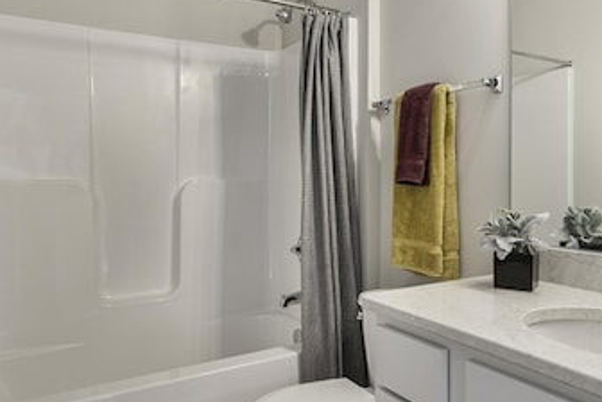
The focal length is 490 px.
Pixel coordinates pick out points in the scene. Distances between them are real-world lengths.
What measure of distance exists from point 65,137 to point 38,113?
0.46ft

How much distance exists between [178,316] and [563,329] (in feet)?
6.31

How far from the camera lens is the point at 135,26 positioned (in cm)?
260

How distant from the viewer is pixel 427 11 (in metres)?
1.75

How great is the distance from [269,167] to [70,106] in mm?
983

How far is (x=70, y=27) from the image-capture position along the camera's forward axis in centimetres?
240

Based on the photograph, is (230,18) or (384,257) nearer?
(384,257)

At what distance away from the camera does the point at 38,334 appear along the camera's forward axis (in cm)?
232

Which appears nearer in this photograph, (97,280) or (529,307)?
(529,307)

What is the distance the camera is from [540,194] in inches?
53.0

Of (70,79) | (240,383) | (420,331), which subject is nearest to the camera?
(420,331)

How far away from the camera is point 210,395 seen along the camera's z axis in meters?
1.83

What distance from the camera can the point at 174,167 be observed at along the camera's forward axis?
8.53ft

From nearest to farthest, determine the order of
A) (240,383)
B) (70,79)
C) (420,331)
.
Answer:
(420,331) → (240,383) → (70,79)

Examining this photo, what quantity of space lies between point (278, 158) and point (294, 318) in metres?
0.86

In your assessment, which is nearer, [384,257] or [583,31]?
[583,31]

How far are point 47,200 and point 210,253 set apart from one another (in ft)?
2.51

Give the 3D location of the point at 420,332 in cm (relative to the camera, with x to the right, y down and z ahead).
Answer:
(27, 29, 106)

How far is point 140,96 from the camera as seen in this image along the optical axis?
2.53m

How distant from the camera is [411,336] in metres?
1.07

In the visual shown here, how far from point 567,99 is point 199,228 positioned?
6.23 ft

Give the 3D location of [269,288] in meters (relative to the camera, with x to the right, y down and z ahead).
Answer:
(-0.15, 0.48, 2.75)

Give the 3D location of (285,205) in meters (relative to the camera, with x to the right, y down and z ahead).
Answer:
(-0.06, 0.02, 2.62)
